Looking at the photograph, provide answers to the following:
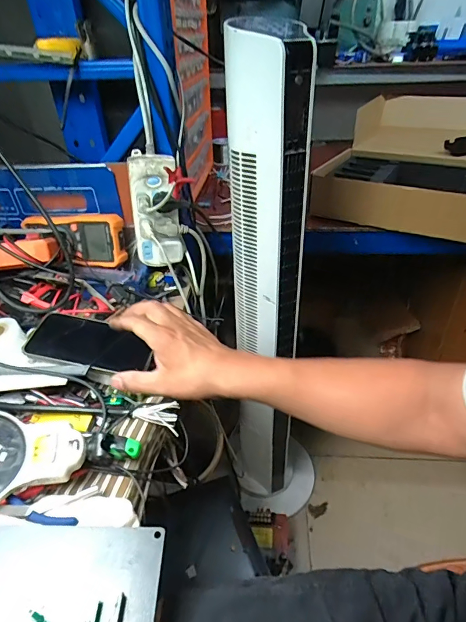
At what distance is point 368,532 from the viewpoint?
3.325 feet

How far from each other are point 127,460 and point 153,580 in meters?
0.13

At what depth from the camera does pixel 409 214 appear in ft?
2.34

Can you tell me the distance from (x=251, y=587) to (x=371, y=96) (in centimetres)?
120.1

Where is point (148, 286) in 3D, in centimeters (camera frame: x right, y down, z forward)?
(-15.3, -4.4, 72.3)

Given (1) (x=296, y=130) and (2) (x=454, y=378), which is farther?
(1) (x=296, y=130)

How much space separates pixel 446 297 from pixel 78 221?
1.06m

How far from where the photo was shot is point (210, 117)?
978 millimetres

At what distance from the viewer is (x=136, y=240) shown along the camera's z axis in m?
0.67

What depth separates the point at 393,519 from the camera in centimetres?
102.3

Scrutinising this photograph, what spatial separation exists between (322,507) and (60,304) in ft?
2.88

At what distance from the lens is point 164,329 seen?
1.415 ft

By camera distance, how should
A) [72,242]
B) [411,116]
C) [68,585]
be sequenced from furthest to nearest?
[411,116], [72,242], [68,585]

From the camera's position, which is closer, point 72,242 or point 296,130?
point 296,130

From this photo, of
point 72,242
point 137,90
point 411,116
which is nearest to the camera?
point 137,90

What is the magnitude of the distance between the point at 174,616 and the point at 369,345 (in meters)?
1.30

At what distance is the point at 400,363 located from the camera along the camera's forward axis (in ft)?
1.34

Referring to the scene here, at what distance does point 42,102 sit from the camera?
0.65 m

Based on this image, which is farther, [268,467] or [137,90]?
[268,467]

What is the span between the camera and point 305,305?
146.8cm

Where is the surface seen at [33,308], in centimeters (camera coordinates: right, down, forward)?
(-28.7, -0.4, 57.5)

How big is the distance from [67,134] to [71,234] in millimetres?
182

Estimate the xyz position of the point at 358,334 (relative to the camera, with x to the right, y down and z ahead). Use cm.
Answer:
(46.9, 8.8, 148.6)
